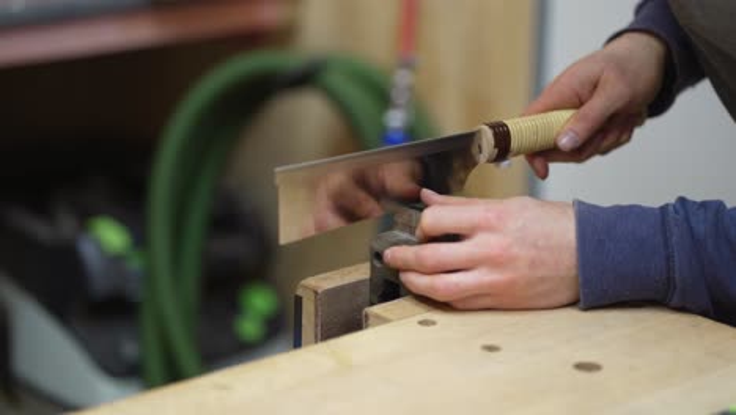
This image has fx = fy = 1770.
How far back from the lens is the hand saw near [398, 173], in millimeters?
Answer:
Roughly 1572 millimeters from the viewpoint.
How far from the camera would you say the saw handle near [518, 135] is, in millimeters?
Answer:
Estimated at 1636 millimeters.
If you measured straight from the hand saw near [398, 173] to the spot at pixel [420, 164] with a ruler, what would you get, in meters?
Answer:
My estimate is 0.025 meters.
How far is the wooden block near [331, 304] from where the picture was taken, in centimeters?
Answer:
Estimated at 155.5 centimeters.
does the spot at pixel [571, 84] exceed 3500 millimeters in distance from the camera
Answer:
No.
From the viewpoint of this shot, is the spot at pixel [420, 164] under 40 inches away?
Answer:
No.
